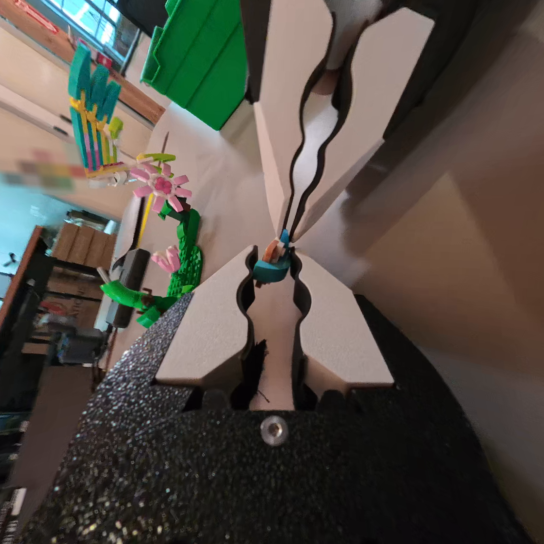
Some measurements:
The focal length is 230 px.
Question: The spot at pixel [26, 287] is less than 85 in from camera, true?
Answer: yes

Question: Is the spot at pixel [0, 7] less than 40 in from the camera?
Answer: no

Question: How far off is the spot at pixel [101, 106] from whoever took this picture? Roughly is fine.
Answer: I'd estimate 7 in.

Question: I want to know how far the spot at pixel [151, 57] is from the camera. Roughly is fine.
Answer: Roughly 12 in.

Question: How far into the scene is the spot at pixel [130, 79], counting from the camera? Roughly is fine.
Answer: Roughly 138 in from the viewpoint.

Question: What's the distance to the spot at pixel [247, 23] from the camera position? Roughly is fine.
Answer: Close to 4 in.

